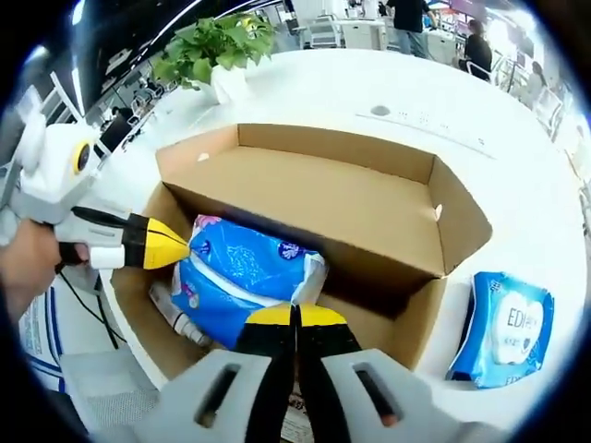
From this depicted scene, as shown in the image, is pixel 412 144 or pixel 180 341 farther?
pixel 412 144

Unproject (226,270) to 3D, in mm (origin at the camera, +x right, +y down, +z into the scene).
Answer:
(-53, 41, 139)

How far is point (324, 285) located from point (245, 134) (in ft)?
0.839

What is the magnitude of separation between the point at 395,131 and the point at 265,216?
0.878 ft

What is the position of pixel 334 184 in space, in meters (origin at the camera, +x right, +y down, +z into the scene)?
(0.037, -0.032, 0.180)

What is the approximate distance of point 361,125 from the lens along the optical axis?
29.0 centimetres

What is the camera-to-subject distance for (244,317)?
0.118m

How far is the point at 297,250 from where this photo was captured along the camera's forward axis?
0.133 metres

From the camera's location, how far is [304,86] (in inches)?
16.66

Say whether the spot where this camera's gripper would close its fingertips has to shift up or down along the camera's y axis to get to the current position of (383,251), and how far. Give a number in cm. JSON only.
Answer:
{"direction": "up", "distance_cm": 3.6}

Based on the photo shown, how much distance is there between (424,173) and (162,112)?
1216 millimetres

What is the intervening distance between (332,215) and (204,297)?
117 millimetres

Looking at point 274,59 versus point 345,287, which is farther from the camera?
point 274,59

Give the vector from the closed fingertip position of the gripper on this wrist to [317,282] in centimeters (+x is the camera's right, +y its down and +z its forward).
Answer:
(0.4, -0.9, 0.6)

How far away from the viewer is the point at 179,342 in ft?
0.494

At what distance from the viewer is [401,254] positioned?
0.328 feet

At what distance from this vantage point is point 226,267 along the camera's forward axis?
0.141 metres

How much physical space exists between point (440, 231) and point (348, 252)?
0.076 meters

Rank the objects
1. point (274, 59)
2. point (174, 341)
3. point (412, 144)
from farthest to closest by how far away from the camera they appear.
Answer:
1. point (274, 59)
2. point (412, 144)
3. point (174, 341)

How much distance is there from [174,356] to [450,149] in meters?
0.445

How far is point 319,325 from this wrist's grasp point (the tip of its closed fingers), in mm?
49

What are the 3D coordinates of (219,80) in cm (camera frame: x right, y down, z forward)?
(-21.9, -39.5, 42.5)

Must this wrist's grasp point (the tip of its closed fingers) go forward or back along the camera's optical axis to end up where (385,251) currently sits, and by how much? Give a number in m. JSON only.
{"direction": "back", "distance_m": 0.025}

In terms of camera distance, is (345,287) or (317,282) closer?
(317,282)

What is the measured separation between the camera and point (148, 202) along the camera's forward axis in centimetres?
19.3

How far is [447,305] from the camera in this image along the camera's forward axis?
0.448ft

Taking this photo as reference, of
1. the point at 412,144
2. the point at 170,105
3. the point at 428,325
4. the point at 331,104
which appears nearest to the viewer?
the point at 428,325
